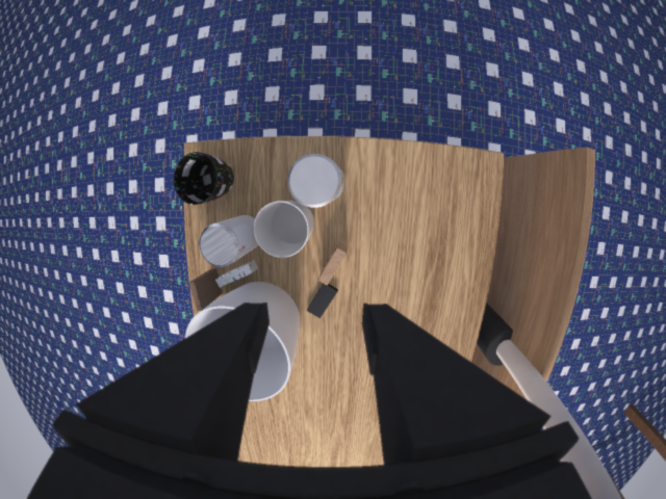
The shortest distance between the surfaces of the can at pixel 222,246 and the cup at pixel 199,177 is 4.0 centimeters.
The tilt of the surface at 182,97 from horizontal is 0 degrees.
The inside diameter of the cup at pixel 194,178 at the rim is 8.3 centimeters.
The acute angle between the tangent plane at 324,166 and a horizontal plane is 1 degree.
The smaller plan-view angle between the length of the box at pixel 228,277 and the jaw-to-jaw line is 25 degrees.
